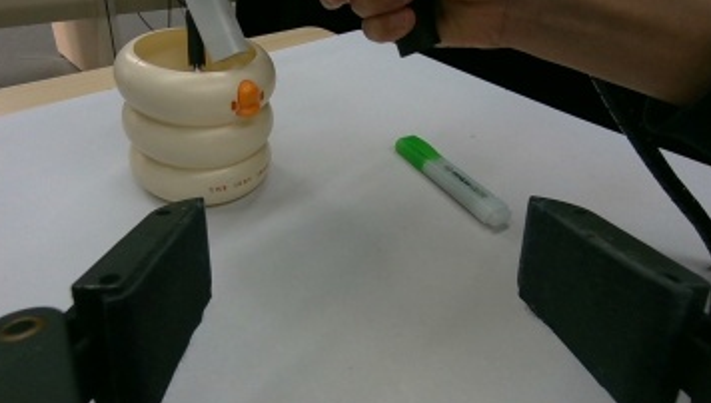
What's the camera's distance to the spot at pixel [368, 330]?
Relative to the camera, the spot at pixel [368, 330] sits at a depth of 24.8 centimetres.
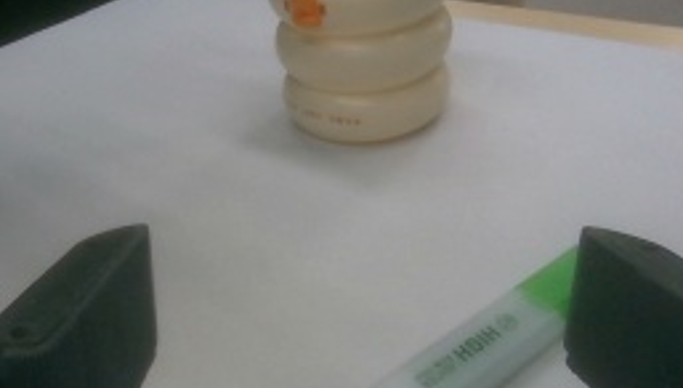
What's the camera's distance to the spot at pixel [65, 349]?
Relative to the camera, the spot at pixel [65, 349] sits at a depth of 6.3 centimetres.
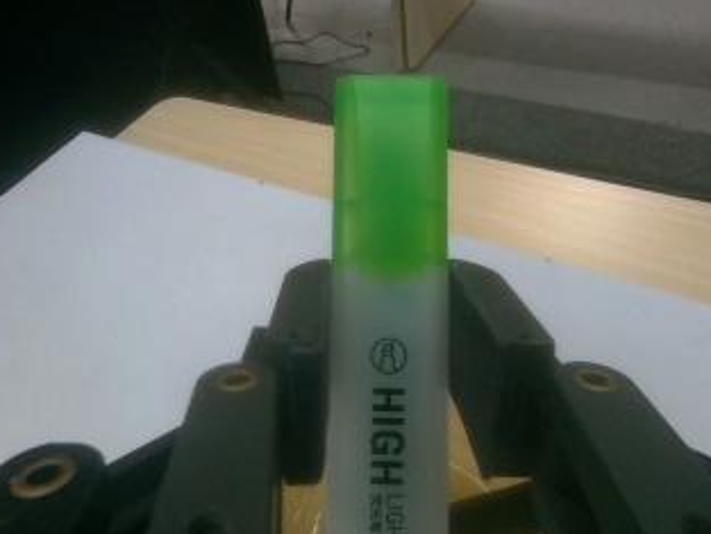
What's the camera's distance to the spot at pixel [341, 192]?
Relative to the camera, the spot at pixel [341, 192] sits at a depth of 8.3 centimetres.
